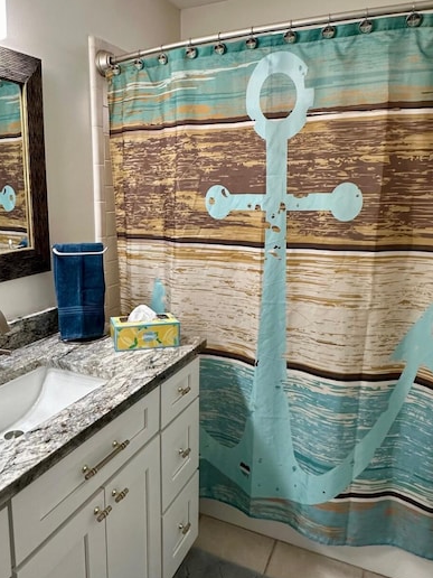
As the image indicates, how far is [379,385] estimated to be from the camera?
1.70 m

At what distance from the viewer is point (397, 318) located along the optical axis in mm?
1654

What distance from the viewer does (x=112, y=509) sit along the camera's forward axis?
47.1 inches

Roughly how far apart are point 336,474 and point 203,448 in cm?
55

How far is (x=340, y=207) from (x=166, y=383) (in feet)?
2.75

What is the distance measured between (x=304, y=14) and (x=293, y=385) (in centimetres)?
165

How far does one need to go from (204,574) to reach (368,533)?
2.12ft

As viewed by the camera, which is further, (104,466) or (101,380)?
(101,380)

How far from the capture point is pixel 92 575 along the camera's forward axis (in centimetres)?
113

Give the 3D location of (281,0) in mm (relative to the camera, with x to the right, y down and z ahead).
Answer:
(293, -1341, 2093)

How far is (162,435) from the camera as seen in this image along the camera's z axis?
1.45 meters

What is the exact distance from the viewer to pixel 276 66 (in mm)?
1593

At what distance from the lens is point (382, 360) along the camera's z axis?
1682mm

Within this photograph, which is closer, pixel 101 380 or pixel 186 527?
pixel 101 380

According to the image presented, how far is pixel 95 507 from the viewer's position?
1125 mm

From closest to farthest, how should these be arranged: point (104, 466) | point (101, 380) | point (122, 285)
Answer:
point (104, 466) < point (101, 380) < point (122, 285)

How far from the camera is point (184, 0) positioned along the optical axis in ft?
7.13

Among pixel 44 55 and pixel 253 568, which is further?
pixel 253 568

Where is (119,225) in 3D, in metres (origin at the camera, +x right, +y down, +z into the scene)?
(-0.43, -0.28, 1.93)

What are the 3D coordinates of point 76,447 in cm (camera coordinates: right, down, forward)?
(-33, 37, 103)

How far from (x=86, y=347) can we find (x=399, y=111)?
4.30 feet

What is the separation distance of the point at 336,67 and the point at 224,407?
1.34 meters

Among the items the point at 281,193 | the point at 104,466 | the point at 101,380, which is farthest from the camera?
the point at 281,193
